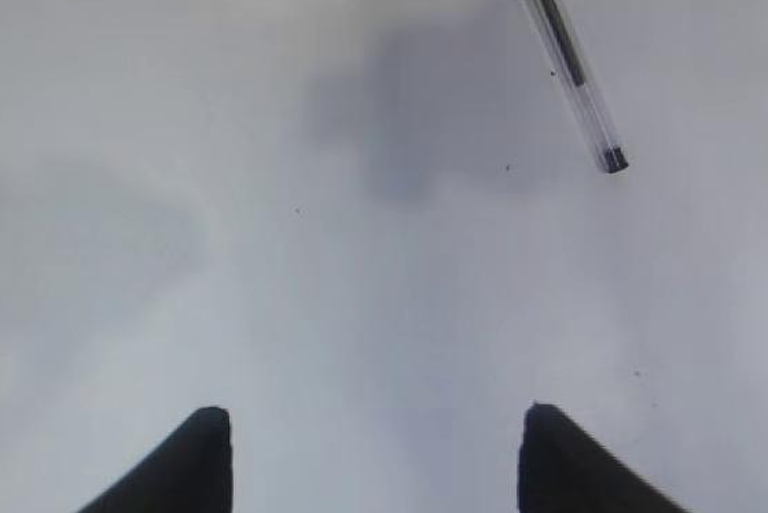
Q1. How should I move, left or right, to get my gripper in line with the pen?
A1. right

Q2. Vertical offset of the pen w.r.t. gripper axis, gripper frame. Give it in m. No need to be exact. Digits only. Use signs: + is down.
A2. -0.08

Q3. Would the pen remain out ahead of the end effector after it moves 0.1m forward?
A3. Yep

